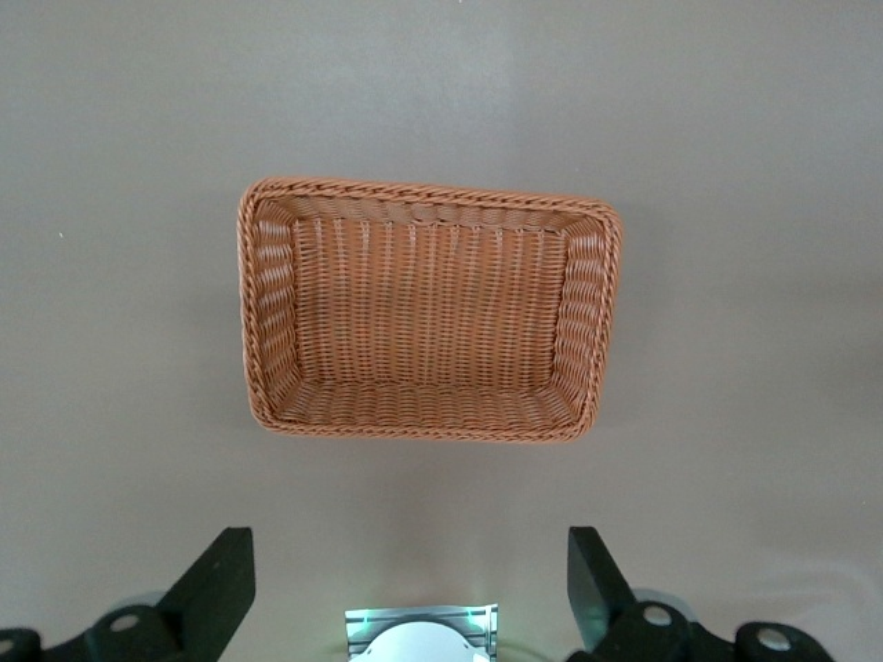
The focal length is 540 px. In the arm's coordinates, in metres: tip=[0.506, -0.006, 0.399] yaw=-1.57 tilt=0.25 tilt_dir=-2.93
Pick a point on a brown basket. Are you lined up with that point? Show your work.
Brown basket: at (411, 309)
Going straight down, the gripper lands at: (413, 270)
Error right in the picture ≈ -0.003 m
Error up in the picture ≈ -0.040 m
Picture right, in the arm's axes = (cos(yaw), sin(yaw)) = (cos(-1.57), sin(-1.57)) = (0.001, -1.000)
Picture up, in the arm's axes = (-sin(yaw), cos(yaw)) = (1.000, 0.001)
Move = error right × picture right + error up × picture up = -0.003 × (0.001, -1.000) + (-0.040) × (1.000, 0.001) = (-0.040, 0.003) m
Goal = tip + move = (0.506, -0.006) + (-0.040, 0.003) = (0.466, -0.003) m
Distance to move = √((-0.040)² + 0.003²) = 0.040 m
Lined up (within 0.02 m)? 0.040 ≥ 0.02, so no
